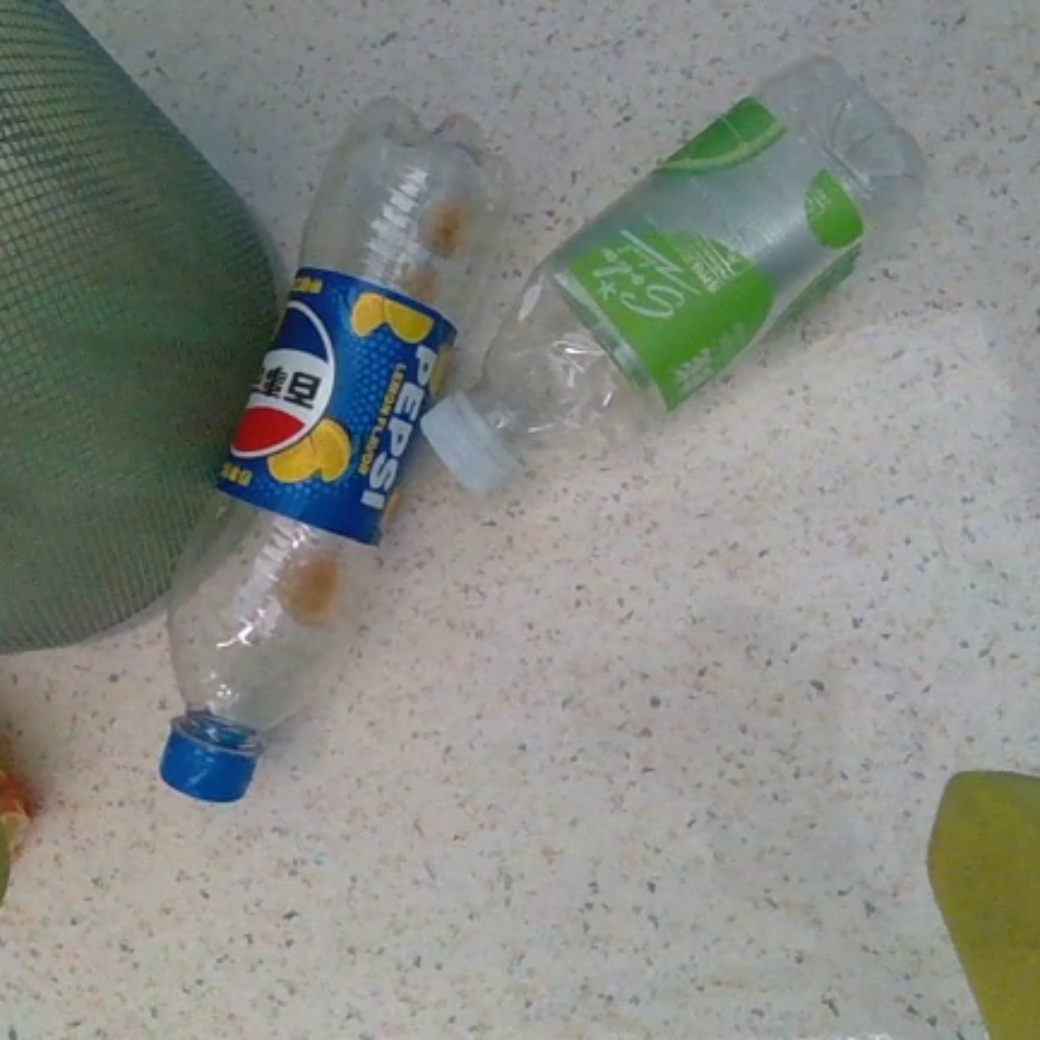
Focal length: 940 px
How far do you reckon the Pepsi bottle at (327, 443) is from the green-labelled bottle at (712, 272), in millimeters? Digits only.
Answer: 122
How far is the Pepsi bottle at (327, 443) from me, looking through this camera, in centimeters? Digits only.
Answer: 28.7
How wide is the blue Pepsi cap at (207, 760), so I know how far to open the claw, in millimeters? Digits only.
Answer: 29
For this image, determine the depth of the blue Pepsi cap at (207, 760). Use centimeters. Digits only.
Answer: 29.8
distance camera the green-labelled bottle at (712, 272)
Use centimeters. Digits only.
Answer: 26.2
